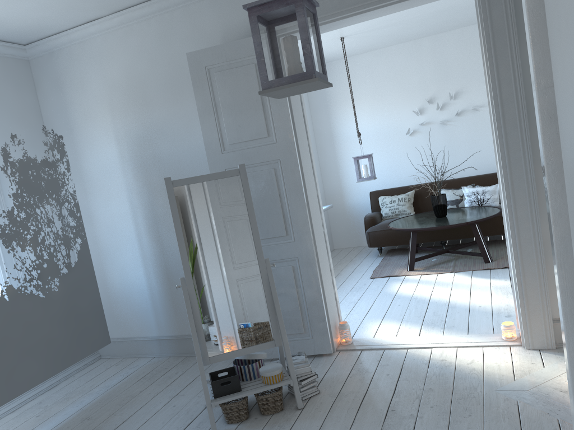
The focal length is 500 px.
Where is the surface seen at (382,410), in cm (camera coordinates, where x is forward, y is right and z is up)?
(278, 53, -104)

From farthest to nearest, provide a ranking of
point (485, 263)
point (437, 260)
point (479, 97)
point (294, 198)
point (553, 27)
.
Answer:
point (479, 97) → point (437, 260) → point (485, 263) → point (294, 198) → point (553, 27)

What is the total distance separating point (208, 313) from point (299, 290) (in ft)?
2.87

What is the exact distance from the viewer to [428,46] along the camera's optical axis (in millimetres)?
6819

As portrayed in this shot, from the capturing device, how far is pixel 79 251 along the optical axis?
3884 millimetres

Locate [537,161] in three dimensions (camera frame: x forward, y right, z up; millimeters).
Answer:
(3036, 1532, 383)

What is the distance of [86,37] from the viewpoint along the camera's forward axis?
4.02 m

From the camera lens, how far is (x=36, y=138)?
4.28 m

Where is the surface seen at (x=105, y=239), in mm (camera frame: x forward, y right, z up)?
(4356, -1594, -134)

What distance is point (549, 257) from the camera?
10.2 feet

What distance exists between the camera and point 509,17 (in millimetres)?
2908

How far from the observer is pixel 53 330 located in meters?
3.57

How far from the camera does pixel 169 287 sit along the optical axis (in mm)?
4199

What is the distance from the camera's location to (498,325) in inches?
144

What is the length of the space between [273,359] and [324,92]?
4.78 m

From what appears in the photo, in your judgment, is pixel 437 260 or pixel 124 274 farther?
pixel 437 260

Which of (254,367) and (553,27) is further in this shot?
(254,367)

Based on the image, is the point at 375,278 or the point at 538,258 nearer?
the point at 538,258

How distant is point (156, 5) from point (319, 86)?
2.39 metres

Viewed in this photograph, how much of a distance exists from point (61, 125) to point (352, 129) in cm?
429

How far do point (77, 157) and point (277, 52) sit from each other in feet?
10.1

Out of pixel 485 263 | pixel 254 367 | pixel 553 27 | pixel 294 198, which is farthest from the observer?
pixel 485 263

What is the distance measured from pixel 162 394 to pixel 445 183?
4.84m
